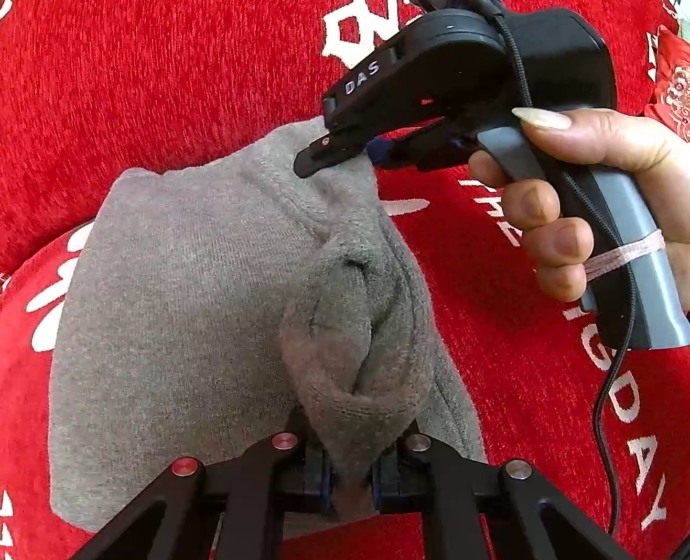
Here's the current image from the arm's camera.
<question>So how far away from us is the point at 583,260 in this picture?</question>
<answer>It's roughly 0.097 m from the lens.</answer>
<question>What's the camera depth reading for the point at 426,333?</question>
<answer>0.100 m from the camera.</answer>
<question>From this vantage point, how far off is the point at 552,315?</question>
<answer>Around 0.174 m.</answer>
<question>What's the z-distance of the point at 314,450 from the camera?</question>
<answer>I'd estimate 0.076 m.</answer>
